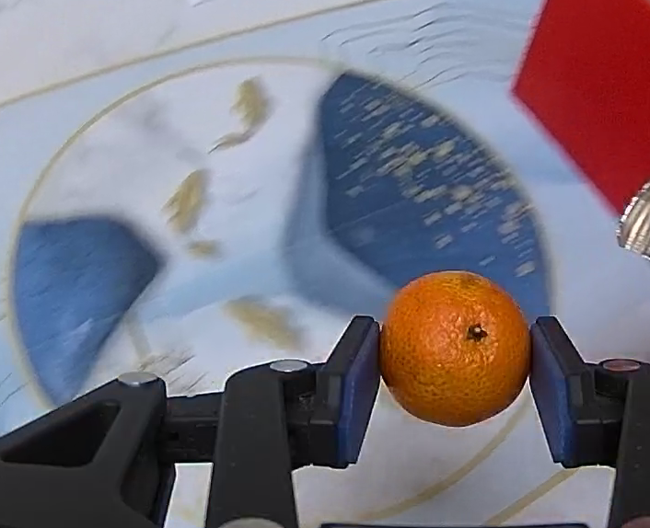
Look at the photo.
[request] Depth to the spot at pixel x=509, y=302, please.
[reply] Its depth is about 150 mm.
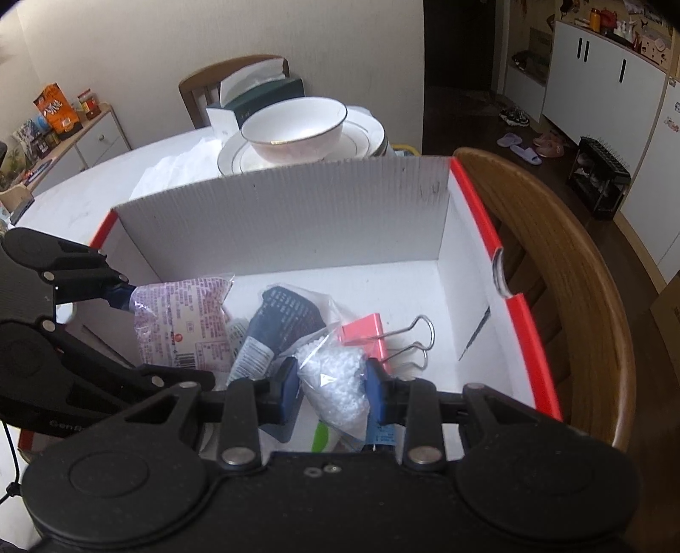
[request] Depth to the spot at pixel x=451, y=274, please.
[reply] Its depth is about 235 mm.
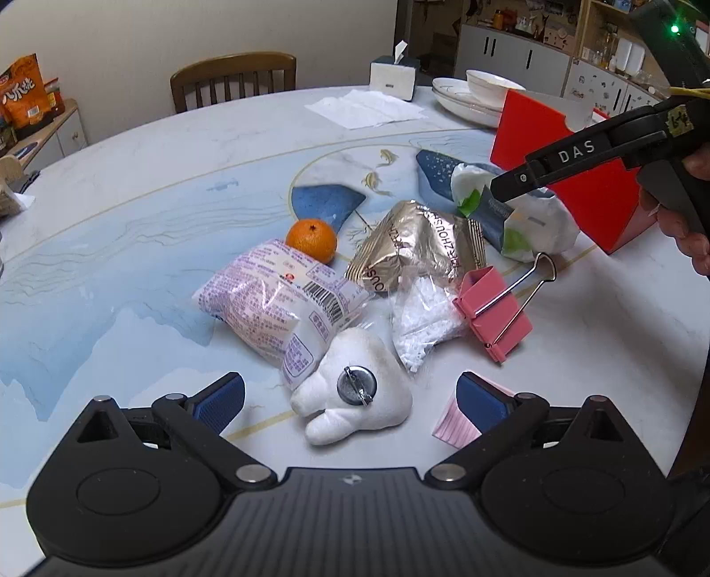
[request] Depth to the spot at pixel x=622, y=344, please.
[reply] Its depth is about 207 mm.
